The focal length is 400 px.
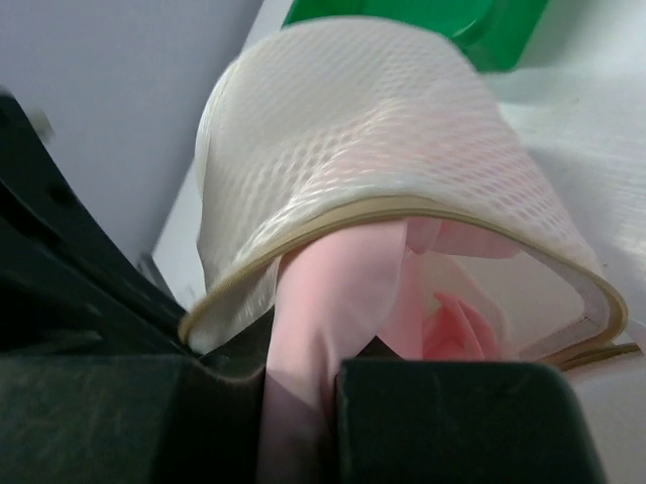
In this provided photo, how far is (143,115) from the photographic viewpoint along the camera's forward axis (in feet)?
2.05

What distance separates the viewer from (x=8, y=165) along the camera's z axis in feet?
0.40

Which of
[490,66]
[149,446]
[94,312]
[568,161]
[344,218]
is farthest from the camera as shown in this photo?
[490,66]

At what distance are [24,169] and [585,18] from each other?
0.29m

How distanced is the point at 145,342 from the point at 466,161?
99mm

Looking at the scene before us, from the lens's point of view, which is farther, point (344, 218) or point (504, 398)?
point (344, 218)

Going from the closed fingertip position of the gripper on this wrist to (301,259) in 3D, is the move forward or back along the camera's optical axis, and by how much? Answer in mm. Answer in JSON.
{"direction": "back", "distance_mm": 63}

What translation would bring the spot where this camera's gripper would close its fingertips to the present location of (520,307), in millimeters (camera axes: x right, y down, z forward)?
(104, 17, 58)

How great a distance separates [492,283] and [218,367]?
7.33 inches

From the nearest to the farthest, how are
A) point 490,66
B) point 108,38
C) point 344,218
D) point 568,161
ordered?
point 344,218, point 568,161, point 490,66, point 108,38

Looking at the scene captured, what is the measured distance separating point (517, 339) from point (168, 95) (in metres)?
0.63

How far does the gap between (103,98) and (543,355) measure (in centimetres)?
65.4

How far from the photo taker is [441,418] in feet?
0.10

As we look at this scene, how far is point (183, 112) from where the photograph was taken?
0.66 metres

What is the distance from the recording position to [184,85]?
0.64 meters

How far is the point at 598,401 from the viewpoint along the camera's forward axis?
0.17 metres

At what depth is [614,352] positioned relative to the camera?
172 millimetres

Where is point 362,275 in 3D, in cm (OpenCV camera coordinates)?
(0.7, 0.7, 8.3)

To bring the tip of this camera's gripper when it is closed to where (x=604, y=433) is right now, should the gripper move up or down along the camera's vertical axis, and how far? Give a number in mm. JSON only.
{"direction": "down", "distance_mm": 62}

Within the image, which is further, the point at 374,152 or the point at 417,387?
the point at 374,152

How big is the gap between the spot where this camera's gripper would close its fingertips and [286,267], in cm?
6.2

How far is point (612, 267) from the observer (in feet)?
0.61

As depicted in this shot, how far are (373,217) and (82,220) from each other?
0.323 ft

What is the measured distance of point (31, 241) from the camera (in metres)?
0.11

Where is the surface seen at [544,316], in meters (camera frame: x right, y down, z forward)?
(0.107, 0.038, 0.198)

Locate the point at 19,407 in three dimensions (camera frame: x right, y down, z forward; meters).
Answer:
(-0.025, 0.013, 0.032)

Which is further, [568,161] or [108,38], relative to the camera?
[108,38]
